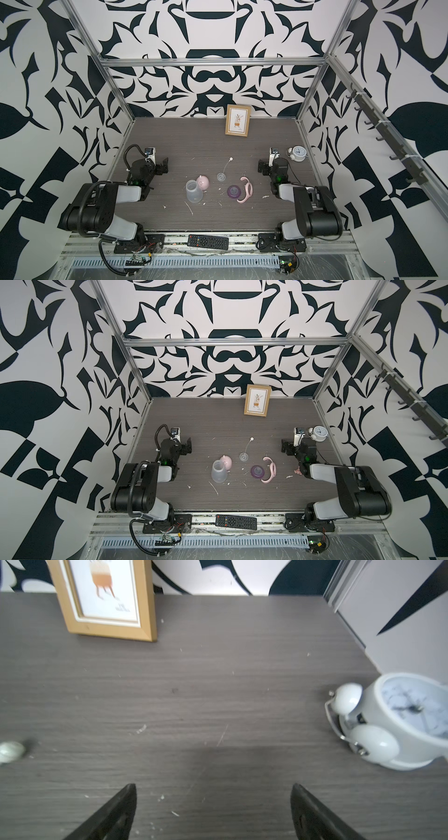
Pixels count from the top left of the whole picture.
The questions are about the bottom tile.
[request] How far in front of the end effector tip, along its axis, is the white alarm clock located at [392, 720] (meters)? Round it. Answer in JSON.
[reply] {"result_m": 0.06}
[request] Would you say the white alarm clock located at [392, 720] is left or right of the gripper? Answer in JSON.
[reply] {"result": "right"}
